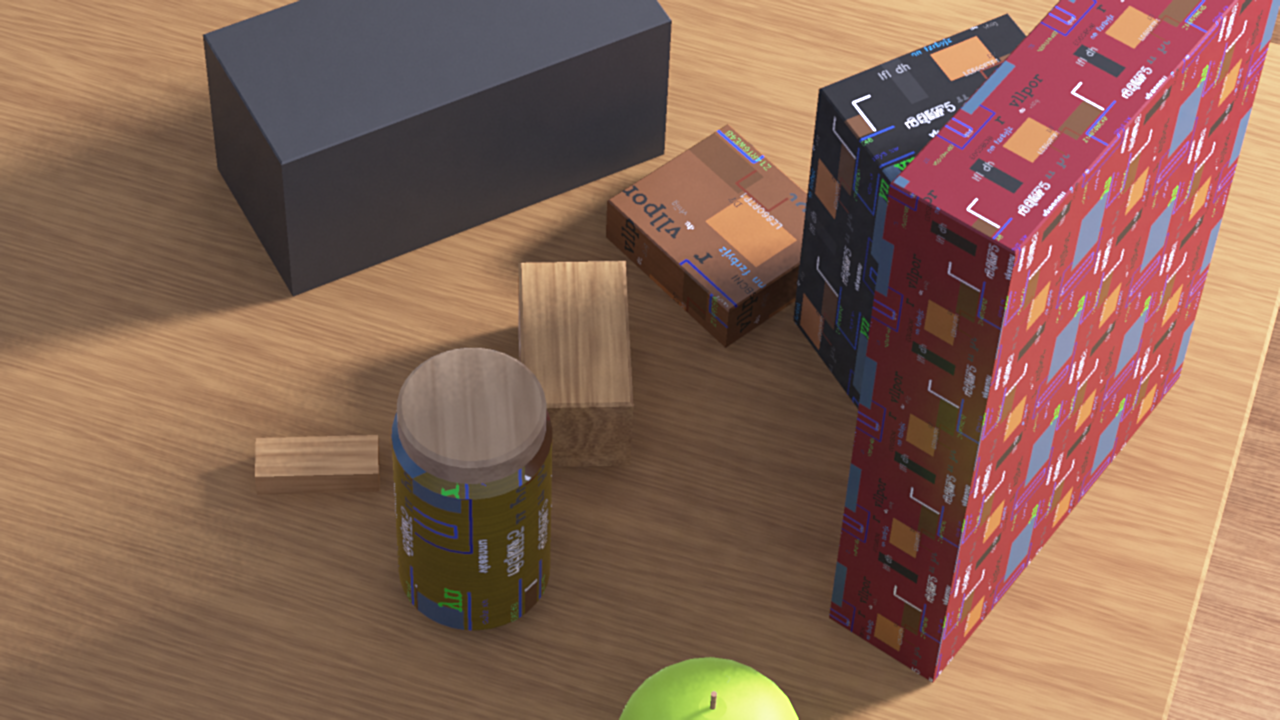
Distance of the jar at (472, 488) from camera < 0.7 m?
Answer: no
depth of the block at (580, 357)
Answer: 1.42 m
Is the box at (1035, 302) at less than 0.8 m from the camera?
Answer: no
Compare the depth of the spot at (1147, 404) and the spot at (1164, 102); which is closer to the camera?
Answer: the spot at (1164, 102)
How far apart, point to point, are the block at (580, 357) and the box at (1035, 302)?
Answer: 0.28 m
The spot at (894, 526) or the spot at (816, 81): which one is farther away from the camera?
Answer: the spot at (816, 81)
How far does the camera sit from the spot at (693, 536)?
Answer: 1.42 m
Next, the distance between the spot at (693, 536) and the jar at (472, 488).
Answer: 0.15 m
